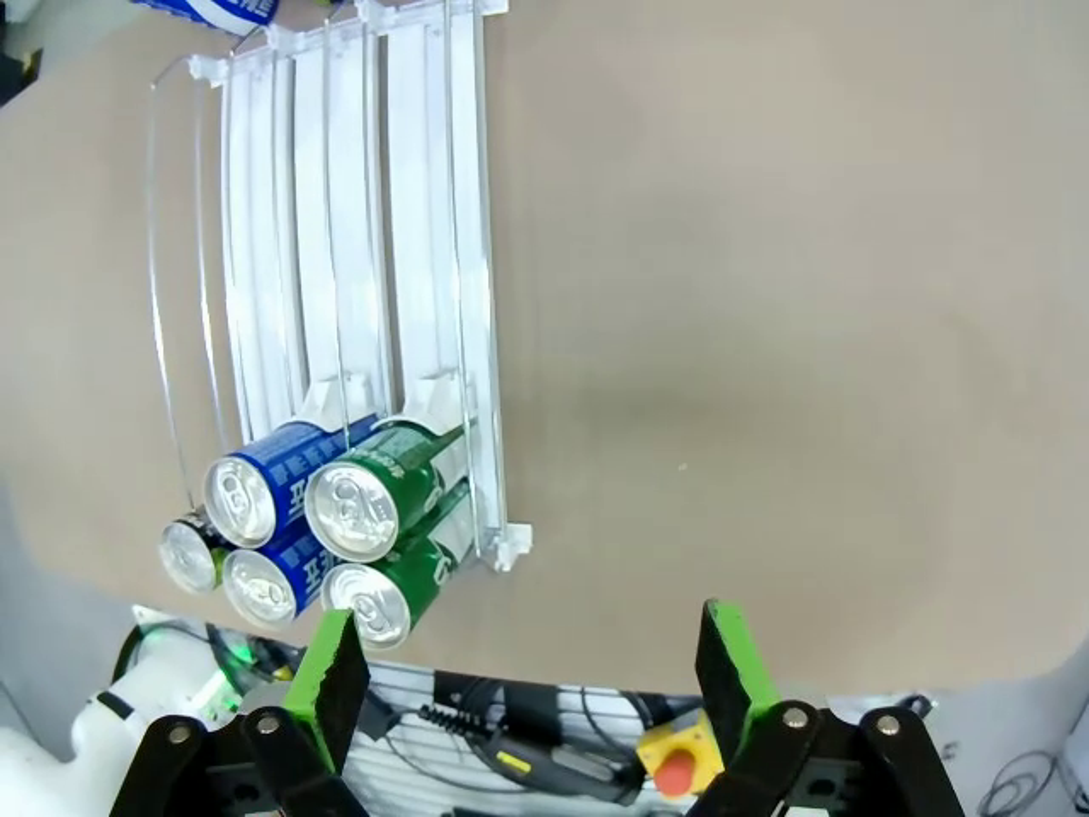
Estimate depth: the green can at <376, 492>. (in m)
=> approx. 0.280 meters
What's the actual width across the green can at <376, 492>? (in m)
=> approx. 0.048 meters
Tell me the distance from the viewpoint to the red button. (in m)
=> approx. 0.510 meters
